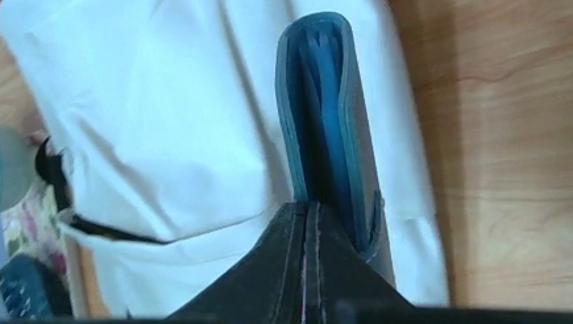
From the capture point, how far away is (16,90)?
0.742 metres

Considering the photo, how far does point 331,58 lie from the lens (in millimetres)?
135

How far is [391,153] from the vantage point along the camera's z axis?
27.2 cm

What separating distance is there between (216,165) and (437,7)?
0.140 metres

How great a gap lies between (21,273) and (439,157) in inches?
23.58

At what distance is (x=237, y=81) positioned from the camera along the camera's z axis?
284 millimetres

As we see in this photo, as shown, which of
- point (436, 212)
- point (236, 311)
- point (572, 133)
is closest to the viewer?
point (236, 311)

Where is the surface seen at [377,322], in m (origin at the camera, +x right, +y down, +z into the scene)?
(0.005, 0.010, 0.034)

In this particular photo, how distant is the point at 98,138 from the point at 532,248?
26.9 cm

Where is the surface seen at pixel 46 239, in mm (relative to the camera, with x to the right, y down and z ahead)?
(-295, 95, 708)

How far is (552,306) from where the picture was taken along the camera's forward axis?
0.257 metres

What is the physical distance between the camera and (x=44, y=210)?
70.2 cm

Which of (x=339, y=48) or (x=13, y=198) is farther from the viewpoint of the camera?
(x=13, y=198)

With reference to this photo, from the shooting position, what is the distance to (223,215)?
0.984 ft

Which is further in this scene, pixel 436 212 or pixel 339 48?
pixel 436 212

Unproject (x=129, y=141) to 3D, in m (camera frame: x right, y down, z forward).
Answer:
(-0.094, -0.013, 0.344)

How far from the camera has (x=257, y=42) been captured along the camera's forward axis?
0.277m

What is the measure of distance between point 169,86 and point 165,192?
61 millimetres

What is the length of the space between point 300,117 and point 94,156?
0.265m

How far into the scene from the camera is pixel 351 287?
0.282ft

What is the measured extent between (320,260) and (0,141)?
62.8 centimetres

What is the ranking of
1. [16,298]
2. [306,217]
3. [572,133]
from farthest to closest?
1. [16,298]
2. [572,133]
3. [306,217]

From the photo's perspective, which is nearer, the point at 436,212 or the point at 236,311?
the point at 236,311
